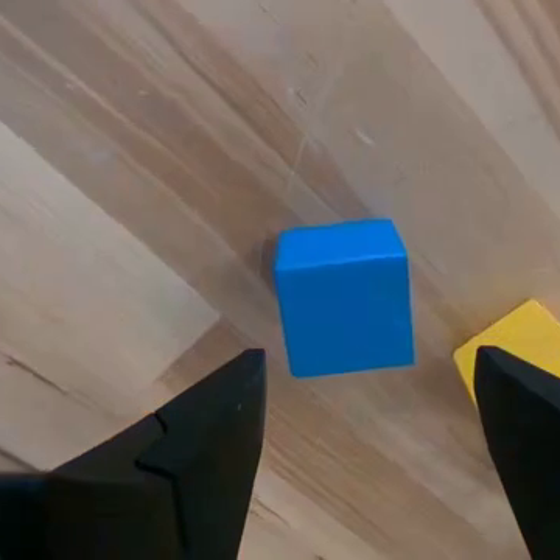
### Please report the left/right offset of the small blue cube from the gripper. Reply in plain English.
Estimate: 7 millimetres left.

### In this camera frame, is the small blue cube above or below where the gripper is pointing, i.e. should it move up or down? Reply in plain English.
That's a move up.

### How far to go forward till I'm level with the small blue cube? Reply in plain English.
12 millimetres from the fingertips.

